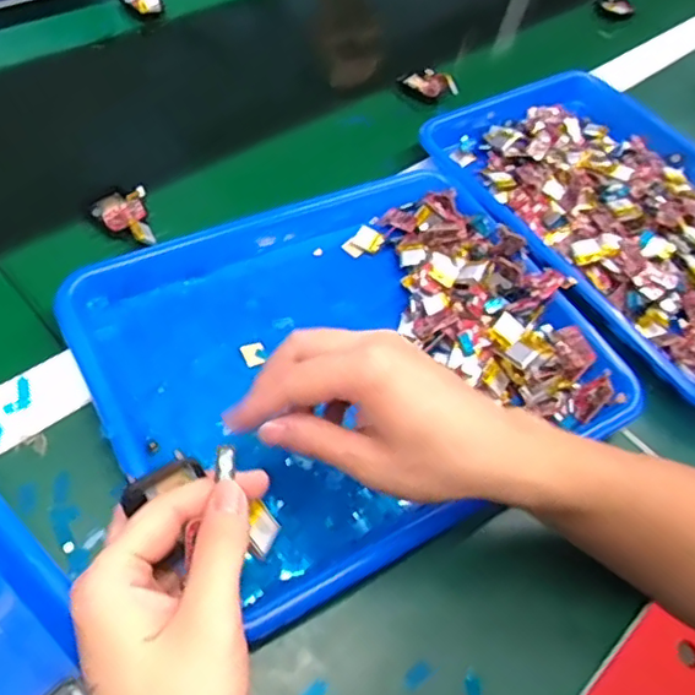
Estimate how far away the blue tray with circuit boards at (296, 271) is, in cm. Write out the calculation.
Edges: (114, 448), (496, 221)
Real span ≈ 29.2 cm
Span in the image = √((496 - 114)² + (448 - 221)²) = 444 px
Focal length ≈ 680 px
Distance from the camera = focal length · real span / span in the image = 680 · 29.2 / 444 = 44.7 cm
